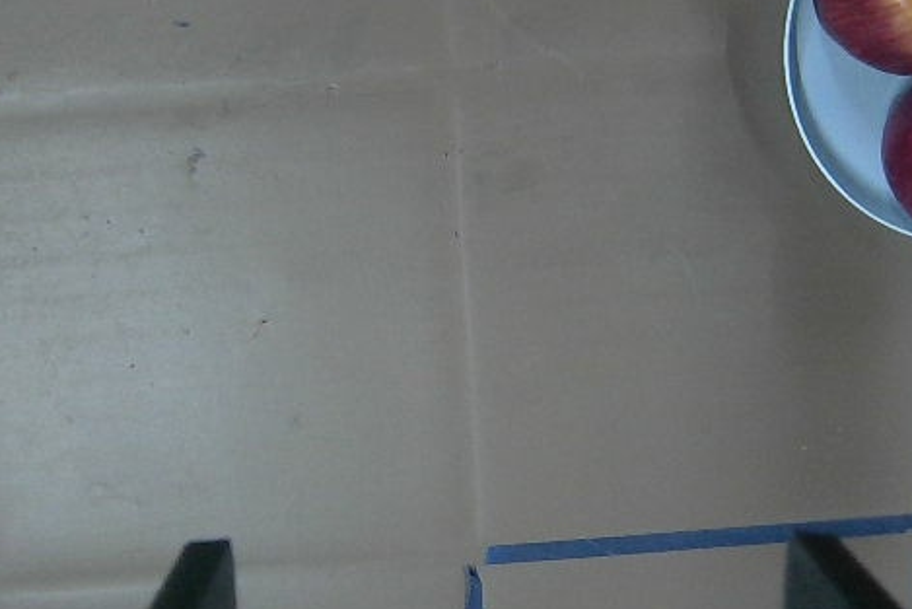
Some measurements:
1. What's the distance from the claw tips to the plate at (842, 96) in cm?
32.5 centimeters
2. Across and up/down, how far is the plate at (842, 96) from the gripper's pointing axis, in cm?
right 16.9 centimeters, up 9.4 centimeters
